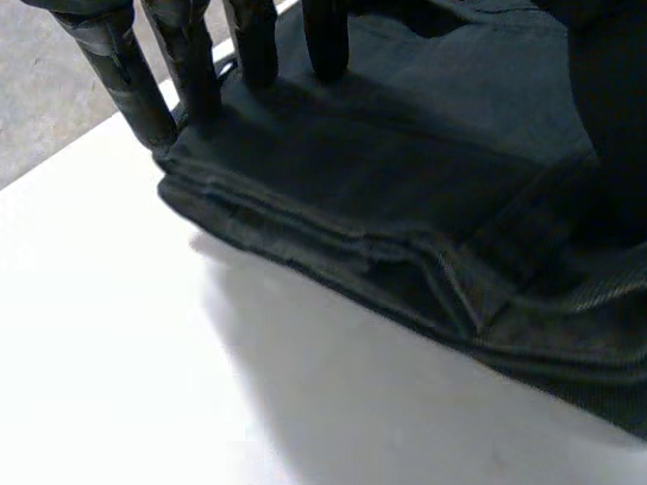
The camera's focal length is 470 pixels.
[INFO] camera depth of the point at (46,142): 55.9 cm
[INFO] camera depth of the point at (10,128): 53.7 cm
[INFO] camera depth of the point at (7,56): 51.6 cm
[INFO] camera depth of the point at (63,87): 55.1 cm
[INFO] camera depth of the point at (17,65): 52.2 cm
